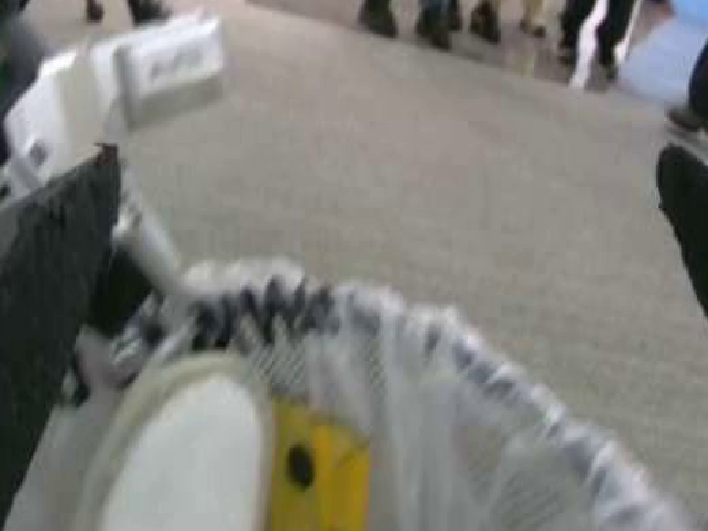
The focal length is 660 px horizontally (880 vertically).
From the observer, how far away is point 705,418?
1.053m

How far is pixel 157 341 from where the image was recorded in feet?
0.772

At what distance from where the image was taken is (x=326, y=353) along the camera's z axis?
25.2cm

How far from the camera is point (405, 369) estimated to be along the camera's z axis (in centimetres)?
25.4

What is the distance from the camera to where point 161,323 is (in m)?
0.237

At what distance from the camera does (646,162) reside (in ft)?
6.765

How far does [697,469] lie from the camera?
3.127 ft
